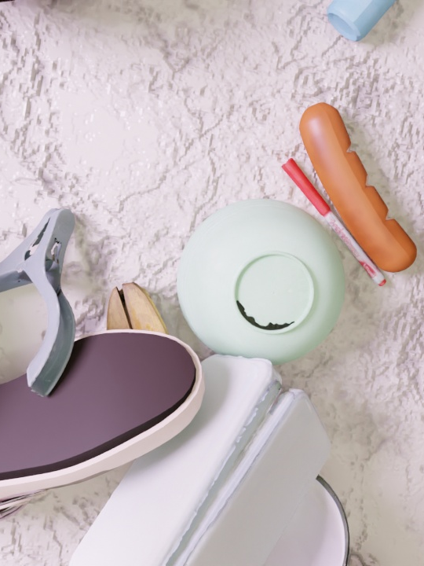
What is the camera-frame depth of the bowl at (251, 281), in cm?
60.8
